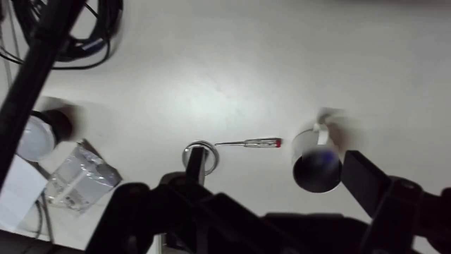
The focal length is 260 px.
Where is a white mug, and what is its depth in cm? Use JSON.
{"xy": [315, 161], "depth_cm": 43.4}
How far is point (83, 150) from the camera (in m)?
0.635
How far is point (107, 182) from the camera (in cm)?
65.2
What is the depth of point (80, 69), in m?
0.567
